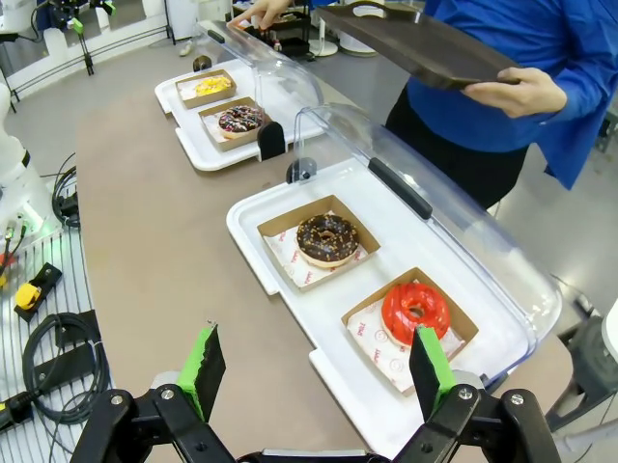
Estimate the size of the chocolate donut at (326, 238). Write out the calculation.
Actual span ~ 9.0 cm
Edges: (299, 247), (358, 233)
Span in the image = sqrt((358 - 299)**2 + (247 - 233)**2) = 61 px
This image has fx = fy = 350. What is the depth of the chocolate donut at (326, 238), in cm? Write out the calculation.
Depth = focal length * actual span / span in the image = 350 * 9.0 / 61 = 51.6 cm
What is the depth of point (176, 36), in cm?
332.9
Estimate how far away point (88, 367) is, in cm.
52.9
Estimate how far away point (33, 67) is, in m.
2.651
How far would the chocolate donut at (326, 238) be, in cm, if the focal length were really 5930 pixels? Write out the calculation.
Depth = focal length * actual span / span in the image = 5930 * 9.0 / 61 = 874.9 cm
